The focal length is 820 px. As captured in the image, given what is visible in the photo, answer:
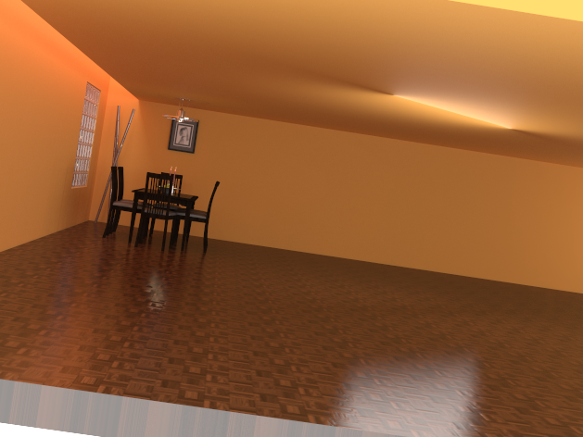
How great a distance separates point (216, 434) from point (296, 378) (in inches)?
31.3

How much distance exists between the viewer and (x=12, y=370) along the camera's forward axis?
10.8 ft

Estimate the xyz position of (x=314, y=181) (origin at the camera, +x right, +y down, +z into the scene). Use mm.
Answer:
(314, -514, 11234)

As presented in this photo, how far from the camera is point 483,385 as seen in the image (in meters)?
4.48

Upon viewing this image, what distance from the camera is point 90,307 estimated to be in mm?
4869

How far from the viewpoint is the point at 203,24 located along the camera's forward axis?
14.8 feet

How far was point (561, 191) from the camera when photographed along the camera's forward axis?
11522 mm

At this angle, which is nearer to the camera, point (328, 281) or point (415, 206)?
point (328, 281)

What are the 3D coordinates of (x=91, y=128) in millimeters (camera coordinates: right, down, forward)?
(-2504, -1129, 10134)

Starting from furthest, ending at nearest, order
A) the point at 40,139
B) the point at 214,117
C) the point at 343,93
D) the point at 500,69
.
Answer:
the point at 214,117
the point at 40,139
the point at 343,93
the point at 500,69

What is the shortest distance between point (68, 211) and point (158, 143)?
2059 mm

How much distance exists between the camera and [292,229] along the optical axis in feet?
36.9

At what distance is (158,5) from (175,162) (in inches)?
276

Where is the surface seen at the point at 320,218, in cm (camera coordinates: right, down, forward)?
(39, 0, 1127)

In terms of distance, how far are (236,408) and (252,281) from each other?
398 centimetres

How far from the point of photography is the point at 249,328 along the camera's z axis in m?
5.04

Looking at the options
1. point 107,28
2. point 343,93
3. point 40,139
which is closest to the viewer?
point 107,28

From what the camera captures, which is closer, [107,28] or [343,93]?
[107,28]

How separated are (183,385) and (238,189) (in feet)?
25.4

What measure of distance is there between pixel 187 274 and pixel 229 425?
154 inches

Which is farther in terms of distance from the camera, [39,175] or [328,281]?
[328,281]

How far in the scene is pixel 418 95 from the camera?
20.6ft

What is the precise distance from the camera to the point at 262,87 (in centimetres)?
725
